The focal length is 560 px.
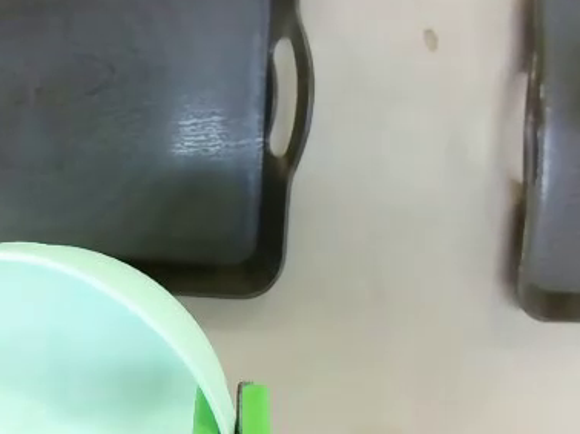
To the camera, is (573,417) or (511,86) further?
(573,417)

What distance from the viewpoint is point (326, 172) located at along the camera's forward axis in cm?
40.6

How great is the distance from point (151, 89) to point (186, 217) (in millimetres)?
97

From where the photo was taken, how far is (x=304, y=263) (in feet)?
1.37

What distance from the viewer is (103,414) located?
16.7 centimetres

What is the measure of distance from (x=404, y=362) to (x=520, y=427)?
0.13 m

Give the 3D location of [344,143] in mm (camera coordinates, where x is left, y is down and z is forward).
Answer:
(-40, -54, 404)

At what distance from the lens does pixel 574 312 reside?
40.8 centimetres

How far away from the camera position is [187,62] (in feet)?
1.27

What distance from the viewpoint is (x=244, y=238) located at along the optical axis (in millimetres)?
408

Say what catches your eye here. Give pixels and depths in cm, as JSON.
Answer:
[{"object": "mint green bowl", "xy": [36, 376], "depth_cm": 16.0}]

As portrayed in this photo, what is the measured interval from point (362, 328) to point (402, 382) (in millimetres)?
59

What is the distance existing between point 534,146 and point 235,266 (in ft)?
0.81

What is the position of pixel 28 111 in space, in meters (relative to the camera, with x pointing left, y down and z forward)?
(0.196, -0.084, 0.388)

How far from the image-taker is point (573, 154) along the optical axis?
1.325ft

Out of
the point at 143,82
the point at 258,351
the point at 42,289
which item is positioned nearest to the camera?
the point at 42,289

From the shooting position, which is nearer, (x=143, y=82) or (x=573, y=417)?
(x=143, y=82)

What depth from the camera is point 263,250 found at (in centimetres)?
40.6
